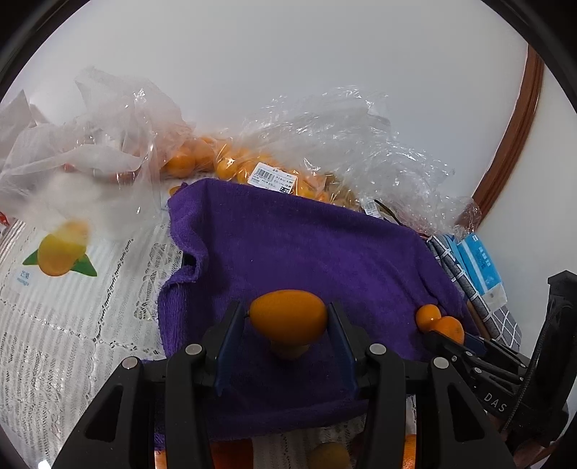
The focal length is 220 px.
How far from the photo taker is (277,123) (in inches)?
12.15

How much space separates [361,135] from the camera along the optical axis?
33.4 centimetres

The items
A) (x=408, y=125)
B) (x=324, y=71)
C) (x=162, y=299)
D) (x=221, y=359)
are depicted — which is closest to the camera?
(x=221, y=359)

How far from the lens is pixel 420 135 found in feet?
1.188

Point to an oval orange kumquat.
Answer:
(288, 316)

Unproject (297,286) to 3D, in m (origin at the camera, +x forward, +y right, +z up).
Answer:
(0.191, 0.011, -0.031)

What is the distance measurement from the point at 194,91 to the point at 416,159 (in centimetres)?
39.1

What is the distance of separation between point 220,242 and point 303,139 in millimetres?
228

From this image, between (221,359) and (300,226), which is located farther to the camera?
(300,226)

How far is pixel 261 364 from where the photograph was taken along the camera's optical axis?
0.130 metres

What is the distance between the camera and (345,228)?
274mm

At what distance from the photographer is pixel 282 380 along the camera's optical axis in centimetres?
12.7

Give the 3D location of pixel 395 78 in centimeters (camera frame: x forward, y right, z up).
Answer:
(27.6, 20.4, 31.6)

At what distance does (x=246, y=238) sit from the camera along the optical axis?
208mm

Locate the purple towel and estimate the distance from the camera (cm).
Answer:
(305, 249), 23.2 cm

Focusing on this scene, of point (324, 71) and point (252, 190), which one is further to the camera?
point (324, 71)

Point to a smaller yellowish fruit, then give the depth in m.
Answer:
[288, 351], 0.127 m

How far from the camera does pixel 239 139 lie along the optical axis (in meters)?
0.286

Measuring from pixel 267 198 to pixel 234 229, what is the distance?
0.160 ft

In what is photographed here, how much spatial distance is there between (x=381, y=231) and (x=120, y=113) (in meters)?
0.328
